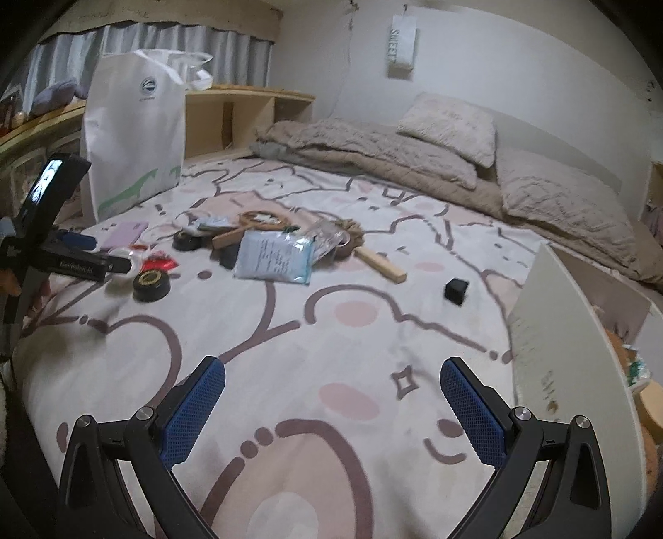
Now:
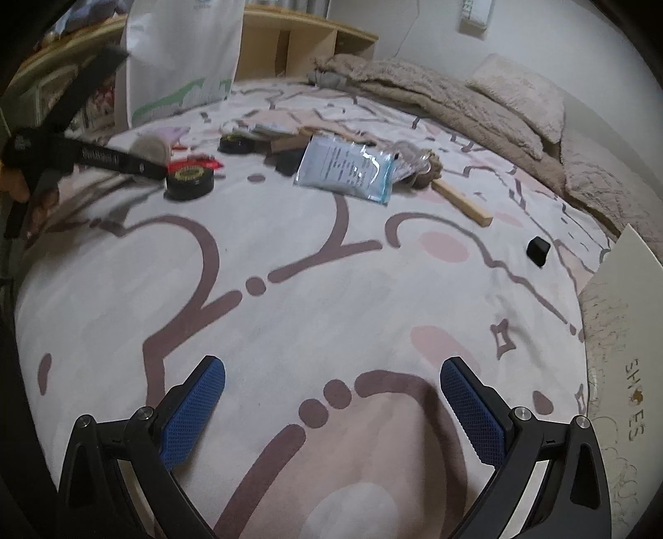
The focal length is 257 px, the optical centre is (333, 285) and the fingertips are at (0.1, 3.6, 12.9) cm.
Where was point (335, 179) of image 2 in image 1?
[264, 269]
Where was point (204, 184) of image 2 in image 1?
[162, 287]
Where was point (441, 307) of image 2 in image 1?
[346, 366]
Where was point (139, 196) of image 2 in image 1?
[114, 299]
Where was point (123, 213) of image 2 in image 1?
[104, 313]
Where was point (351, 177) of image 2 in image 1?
[277, 265]
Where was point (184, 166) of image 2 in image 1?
[145, 271]
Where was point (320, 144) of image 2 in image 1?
[251, 238]
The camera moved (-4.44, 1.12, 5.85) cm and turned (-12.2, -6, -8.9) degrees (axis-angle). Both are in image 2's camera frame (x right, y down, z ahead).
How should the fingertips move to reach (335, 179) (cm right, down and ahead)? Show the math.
In image 1: (264, 269)
Lens distortion: too large to triangulate
Estimated depth: about 23.8 cm
Right of the camera: about 0.2 cm
Down from the camera: about -10.4 cm
Offset = (right, down, depth) - fingertips = (0.2, -10.4, 23.8) - (0.1, 3.6, 12.9) = (0.1, -14.0, 10.9) cm
Between the fingers? no
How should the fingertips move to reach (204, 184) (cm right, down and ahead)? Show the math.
In image 1: (162, 287)
Lens distortion: too large to triangulate
Estimated depth: about 19.9 cm
Right of the camera: about -11.8 cm
Down from the camera: about -9.2 cm
Offset = (right, down, depth) - fingertips = (-11.8, -9.2, 19.9) - (0.1, 3.6, 12.9) = (-11.9, -12.8, 7.0) cm
Between the fingers? no
